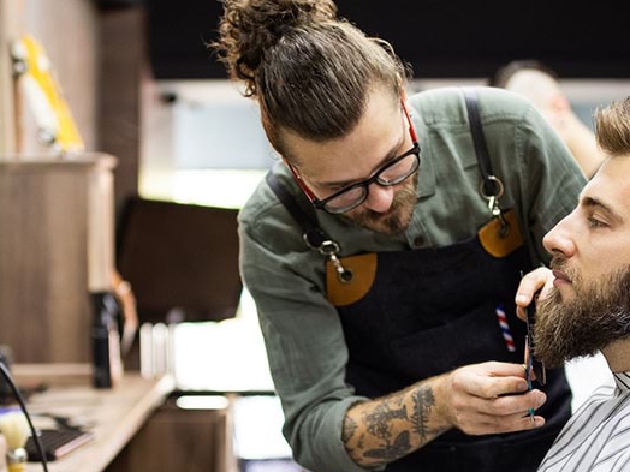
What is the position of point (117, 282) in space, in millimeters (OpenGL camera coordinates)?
(-640, -153, -3663)

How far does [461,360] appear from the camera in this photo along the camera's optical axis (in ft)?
6.04

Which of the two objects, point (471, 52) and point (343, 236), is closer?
point (343, 236)

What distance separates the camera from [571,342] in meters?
1.53

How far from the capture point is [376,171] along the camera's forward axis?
1.60 meters

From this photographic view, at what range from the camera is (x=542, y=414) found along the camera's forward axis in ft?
6.14

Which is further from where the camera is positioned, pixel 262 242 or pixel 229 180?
pixel 229 180

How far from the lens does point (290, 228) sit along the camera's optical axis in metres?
1.79

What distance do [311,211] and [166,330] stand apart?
2.70 meters

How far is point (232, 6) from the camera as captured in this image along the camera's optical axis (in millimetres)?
1634

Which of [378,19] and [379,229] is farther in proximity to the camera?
[378,19]

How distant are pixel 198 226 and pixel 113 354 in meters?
1.01

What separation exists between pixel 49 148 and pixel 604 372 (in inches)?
76.5

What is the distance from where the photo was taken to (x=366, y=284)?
1.83m

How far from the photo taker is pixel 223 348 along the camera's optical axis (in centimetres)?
677

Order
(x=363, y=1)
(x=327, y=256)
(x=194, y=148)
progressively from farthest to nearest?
(x=194, y=148)
(x=363, y=1)
(x=327, y=256)

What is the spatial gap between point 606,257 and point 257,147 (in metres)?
5.23

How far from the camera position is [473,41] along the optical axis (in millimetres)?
5045

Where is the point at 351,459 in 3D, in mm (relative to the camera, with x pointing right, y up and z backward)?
(56, -342, -1719)

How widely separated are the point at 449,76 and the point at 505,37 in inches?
11.6

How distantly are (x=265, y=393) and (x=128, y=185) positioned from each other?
62.9 inches

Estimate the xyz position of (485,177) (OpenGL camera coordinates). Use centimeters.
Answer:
(27, 9, -180)

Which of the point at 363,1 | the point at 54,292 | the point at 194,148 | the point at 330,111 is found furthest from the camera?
the point at 194,148
